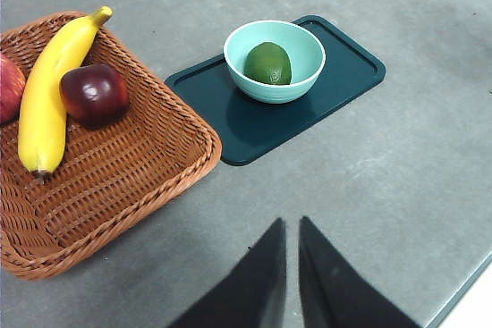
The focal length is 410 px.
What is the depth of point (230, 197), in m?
0.421
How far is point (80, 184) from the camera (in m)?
0.406
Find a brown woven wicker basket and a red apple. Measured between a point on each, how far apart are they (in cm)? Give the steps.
Brown woven wicker basket: at (122, 169), depth ~ 42.3 cm
Red apple: at (92, 90), depth ~ 40.9 cm
Difference across the image ~ 8.4 cm
Depth difference = 42.3 - 40.9 = 1.4 cm
Total distance = sqrt(difference across the image**2 + depth difference**2) = sqrt(8.4**2 + 1.4**2) = 8.5 cm
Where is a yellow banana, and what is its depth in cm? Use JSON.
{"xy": [42, 111], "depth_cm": 40.7}
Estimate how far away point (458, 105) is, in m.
0.535
